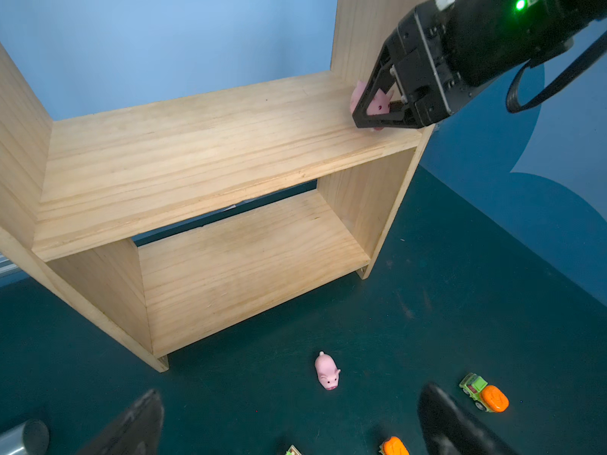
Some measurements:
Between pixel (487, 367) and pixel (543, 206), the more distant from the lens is pixel (543, 206).
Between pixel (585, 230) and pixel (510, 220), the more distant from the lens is pixel (510, 220).
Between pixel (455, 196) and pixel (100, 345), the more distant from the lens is pixel (455, 196).
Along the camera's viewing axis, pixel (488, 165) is 0.666 m out.
